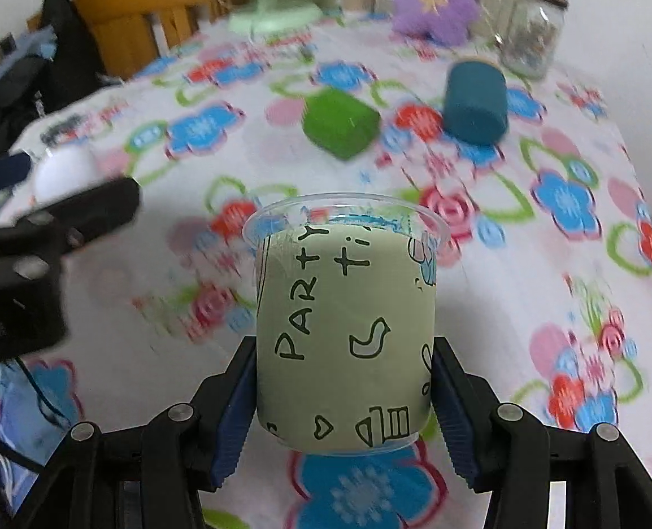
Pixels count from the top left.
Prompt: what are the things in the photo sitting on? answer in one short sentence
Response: they're on a table covered with a white cloth with a colourful flower print.

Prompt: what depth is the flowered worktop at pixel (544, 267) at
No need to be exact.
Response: about 23 cm

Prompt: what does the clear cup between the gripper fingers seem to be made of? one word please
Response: plastic

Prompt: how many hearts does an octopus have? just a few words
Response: it has three hearts

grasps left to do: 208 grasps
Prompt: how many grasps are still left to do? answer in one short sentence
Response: there are 208 grasps left to do.

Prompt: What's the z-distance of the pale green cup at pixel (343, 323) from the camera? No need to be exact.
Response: about 9 cm

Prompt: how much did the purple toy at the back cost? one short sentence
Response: i can't tell its price from a photo.

